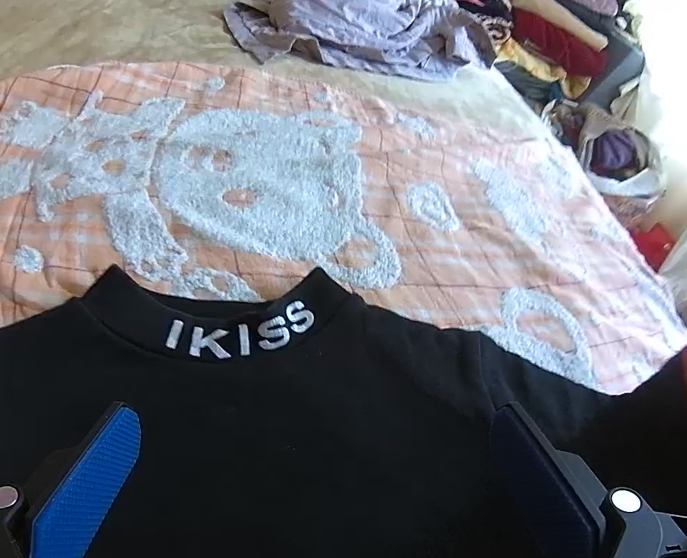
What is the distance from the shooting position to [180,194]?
31.3 cm

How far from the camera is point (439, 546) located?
0.20 meters

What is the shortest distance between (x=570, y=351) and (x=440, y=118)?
0.38 meters

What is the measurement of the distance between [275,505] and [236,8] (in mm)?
716

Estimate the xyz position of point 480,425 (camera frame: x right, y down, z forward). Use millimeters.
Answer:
(91, 94, 259)

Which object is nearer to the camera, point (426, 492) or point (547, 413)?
point (426, 492)

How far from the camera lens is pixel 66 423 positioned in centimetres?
17.2

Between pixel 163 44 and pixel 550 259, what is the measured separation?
0.56m

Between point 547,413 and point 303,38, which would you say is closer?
point 547,413

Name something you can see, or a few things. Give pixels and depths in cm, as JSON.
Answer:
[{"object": "crumpled lilac garment", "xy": [360, 21], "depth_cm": 62.0}, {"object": "small black sweater", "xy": [283, 446], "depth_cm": 21.3}]

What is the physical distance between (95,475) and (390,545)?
0.17 m

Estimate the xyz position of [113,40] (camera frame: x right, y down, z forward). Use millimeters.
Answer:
(-307, -332, 460)

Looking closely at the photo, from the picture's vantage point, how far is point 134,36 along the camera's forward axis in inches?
18.92

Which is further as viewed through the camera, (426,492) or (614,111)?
(614,111)

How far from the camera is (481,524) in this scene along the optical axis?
0.22m

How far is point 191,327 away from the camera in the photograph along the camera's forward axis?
0.23 m

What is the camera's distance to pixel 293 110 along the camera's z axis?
0.45 m

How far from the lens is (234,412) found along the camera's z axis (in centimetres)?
21.5
